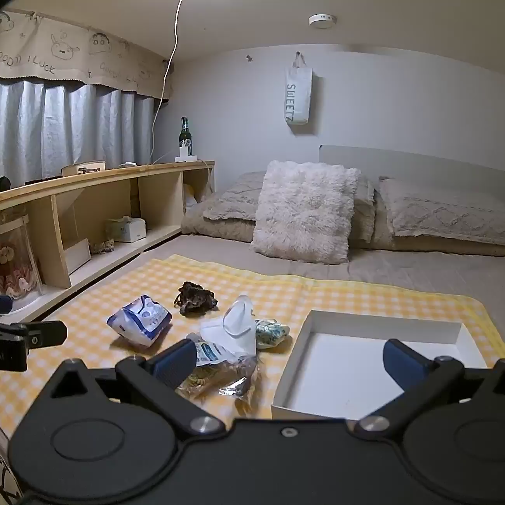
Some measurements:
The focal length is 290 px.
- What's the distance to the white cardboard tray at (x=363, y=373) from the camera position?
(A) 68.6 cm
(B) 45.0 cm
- (B)
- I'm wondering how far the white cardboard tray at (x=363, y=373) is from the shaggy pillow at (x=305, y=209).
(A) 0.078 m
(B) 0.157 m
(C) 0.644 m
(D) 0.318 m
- (C)
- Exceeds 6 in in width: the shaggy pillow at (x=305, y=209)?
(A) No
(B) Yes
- (B)
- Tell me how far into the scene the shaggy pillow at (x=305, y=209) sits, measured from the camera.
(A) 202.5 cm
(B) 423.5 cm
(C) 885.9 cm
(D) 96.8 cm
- (D)
